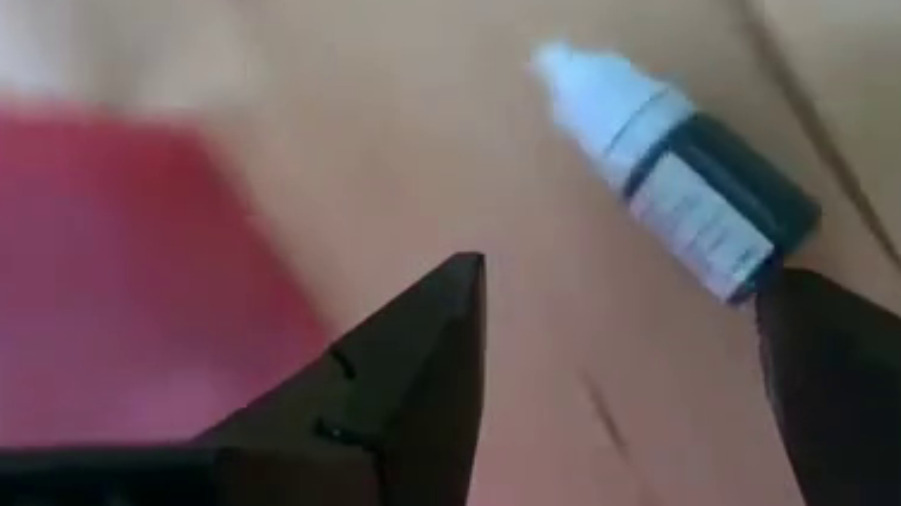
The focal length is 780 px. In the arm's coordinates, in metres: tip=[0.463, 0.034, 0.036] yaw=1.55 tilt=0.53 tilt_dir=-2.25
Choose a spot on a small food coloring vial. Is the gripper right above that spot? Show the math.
Small food coloring vial: at (679, 173)
Where the gripper would land: (671, 270)
Error right in the picture: about 0.007 m
Error up in the picture: about 0.017 m
Picture right, in the arm's axes = (cos(yaw), sin(yaw)) = (cos(1.55), sin(1.55)) = (0.021, 1.000)
Picture up, in the arm's axes = (-sin(yaw), cos(yaw)) = (-1.000, 0.021)
Move = error right * picture right + error up * picture up = 0.007 * (0.021, 1.000) + 0.017 * (-1.000, 0.021) = (-0.017, 0.007) m
Target = tip + move = (0.463, 0.034) + (-0.017, 0.007) = (0.446, 0.041) m
Distance to move = sqrt((-0.017)^2 + 0.007^2) = 0.018 m
Lined up (within 0.02 m)? 0.018 < 0.02, so yes
